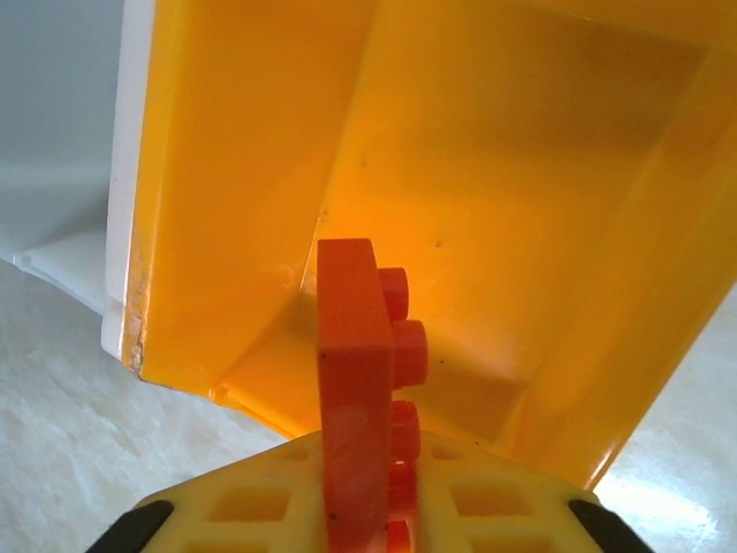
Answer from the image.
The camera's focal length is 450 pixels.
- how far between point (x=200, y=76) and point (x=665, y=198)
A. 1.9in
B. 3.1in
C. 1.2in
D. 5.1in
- D. 5.1in
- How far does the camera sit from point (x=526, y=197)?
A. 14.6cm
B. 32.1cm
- A. 14.6cm
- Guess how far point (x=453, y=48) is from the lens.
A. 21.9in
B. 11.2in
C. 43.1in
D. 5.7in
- D. 5.7in
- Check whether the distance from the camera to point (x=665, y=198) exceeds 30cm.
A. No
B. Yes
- A. No
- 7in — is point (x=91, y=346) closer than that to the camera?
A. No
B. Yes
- A. No
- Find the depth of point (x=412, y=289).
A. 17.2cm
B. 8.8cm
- A. 17.2cm
